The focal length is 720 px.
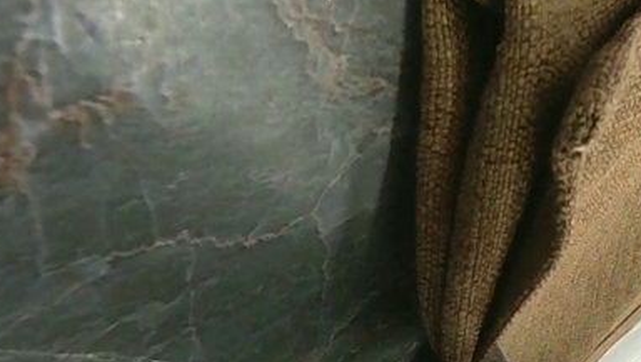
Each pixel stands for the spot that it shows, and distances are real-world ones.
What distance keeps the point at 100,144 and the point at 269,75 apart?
0.02 m

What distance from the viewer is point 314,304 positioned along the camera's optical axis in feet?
0.35

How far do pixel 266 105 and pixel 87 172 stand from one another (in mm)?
19

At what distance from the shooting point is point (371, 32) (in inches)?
3.20

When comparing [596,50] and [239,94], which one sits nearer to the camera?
[239,94]

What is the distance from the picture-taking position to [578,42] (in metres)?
0.10

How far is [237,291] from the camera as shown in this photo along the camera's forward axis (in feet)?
0.30

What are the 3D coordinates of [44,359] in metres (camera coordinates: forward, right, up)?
(0.077, -0.027, -0.018)

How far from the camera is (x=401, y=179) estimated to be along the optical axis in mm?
104

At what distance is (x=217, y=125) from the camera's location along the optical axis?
7.4 centimetres

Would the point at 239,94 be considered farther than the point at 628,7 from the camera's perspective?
No

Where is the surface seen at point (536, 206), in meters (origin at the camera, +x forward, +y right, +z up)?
(0.107, 0.033, -0.004)

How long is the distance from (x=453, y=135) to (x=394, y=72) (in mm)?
14

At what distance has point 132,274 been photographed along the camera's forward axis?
78 mm

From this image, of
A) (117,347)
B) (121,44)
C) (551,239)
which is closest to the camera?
(121,44)

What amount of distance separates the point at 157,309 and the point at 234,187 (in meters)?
0.02

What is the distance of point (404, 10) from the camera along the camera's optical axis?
83 millimetres

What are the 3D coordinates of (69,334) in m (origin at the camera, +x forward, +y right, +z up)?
(0.077, -0.025, -0.016)

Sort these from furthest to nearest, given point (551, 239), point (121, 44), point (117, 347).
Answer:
point (551, 239) > point (117, 347) > point (121, 44)

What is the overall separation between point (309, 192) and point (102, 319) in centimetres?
2.7

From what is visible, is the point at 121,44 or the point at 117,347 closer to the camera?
the point at 121,44

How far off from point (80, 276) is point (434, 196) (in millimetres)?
49

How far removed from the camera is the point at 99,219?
7.1 cm
